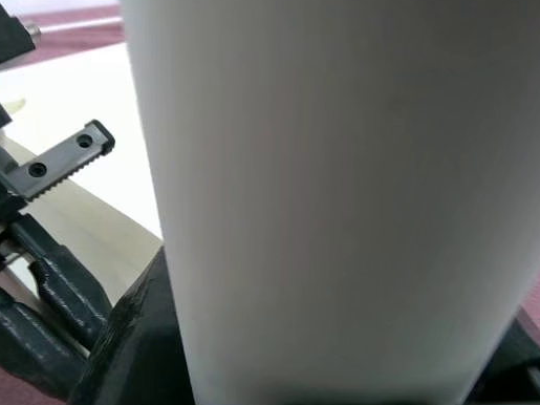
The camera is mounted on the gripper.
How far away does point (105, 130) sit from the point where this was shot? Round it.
16cm.

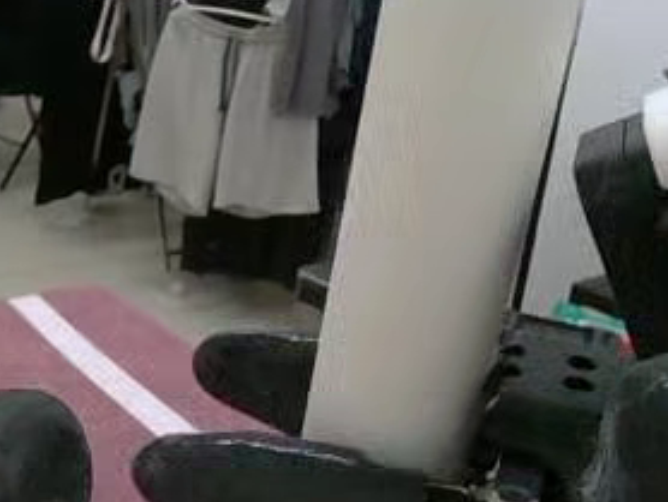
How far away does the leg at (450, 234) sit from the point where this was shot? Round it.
18cm.

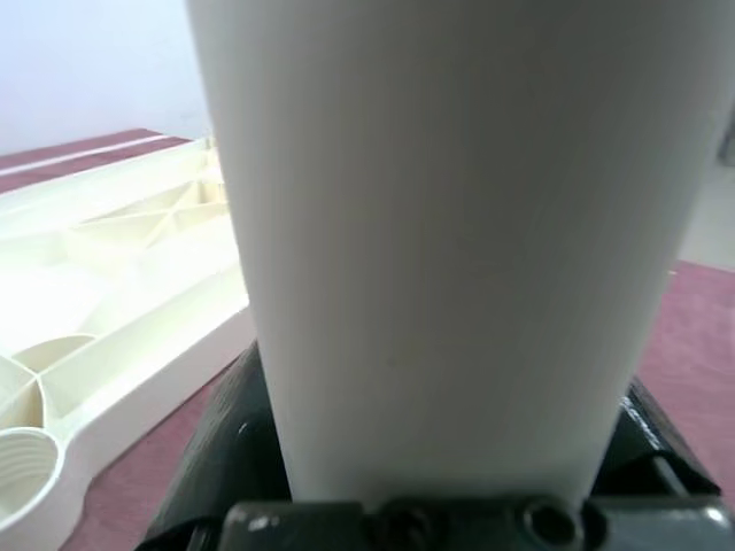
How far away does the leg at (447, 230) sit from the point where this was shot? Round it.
5cm.

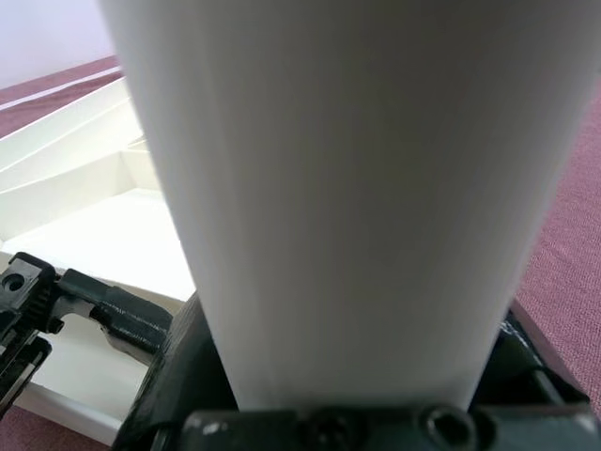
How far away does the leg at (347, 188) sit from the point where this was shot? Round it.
5cm.

